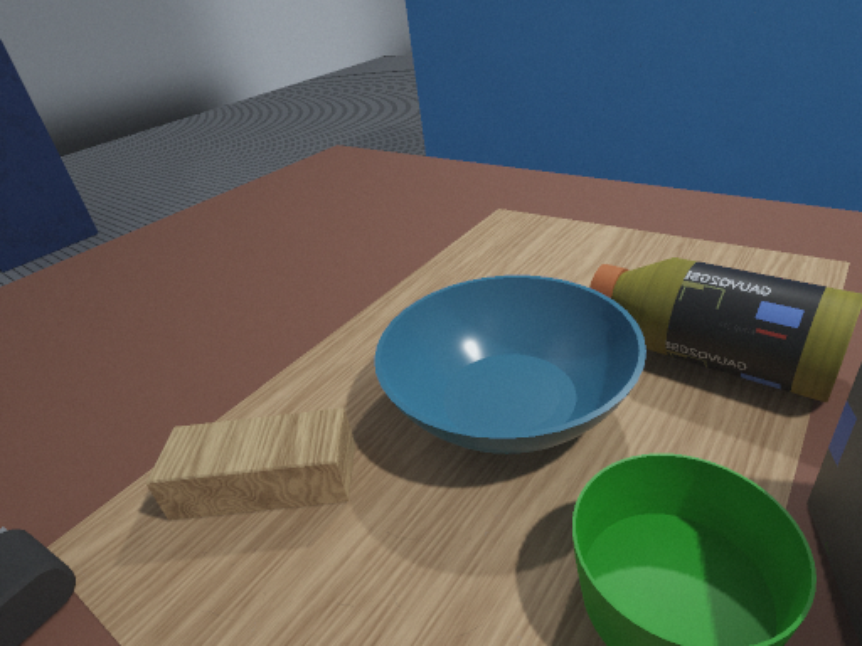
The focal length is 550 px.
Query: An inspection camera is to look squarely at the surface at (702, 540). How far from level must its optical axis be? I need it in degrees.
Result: 90
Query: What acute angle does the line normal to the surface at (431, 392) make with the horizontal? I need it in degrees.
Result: 52
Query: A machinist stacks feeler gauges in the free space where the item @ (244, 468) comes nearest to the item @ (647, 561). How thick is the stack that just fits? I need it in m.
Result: 0.10
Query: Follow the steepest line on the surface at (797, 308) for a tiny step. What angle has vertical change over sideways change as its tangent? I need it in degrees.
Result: 28
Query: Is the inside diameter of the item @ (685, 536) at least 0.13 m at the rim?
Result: No.
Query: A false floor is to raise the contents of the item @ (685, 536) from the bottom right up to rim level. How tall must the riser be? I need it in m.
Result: 0.03
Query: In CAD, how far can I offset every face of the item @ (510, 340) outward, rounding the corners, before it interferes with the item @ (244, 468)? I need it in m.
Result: 0.02
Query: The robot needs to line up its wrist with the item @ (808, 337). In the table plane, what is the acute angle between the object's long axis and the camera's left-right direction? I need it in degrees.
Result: 39
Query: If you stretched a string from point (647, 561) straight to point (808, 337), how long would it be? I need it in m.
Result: 0.13
